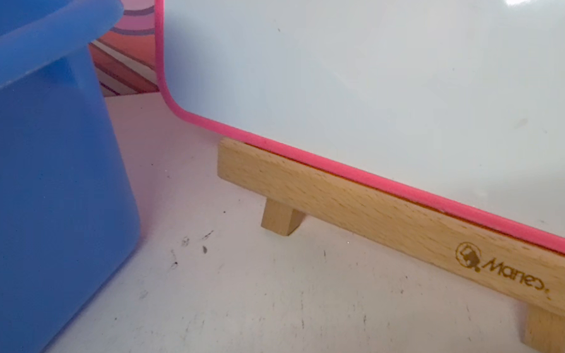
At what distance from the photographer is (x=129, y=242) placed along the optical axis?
26.1 centimetres

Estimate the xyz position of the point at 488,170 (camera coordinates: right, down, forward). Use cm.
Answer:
(8.6, -0.2, 16.3)

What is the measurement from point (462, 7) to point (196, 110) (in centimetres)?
15.8

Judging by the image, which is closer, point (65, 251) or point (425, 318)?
point (425, 318)

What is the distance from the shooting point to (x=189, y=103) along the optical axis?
0.872ft

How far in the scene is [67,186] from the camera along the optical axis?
217 millimetres

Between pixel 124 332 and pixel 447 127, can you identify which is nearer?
pixel 447 127

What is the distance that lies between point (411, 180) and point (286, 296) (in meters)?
0.090

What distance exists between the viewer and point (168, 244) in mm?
273

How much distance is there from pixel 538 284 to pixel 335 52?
5.09 inches

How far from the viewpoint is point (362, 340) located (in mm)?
198

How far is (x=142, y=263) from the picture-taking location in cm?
26.6

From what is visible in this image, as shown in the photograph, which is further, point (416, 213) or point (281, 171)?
point (281, 171)

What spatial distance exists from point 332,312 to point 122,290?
0.116 meters

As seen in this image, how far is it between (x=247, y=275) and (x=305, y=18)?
128mm

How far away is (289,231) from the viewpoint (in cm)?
25.7

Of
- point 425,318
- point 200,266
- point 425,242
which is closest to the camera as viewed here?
point 425,242

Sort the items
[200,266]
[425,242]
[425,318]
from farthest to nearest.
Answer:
1. [200,266]
2. [425,318]
3. [425,242]

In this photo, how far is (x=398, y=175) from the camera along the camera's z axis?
18.9cm

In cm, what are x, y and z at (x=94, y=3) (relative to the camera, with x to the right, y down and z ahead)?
(-7.3, -6.5, 20.3)

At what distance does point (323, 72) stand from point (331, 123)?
0.074 feet

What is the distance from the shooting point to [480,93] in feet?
0.527

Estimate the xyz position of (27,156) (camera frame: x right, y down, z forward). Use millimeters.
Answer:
(-95, -6, 196)
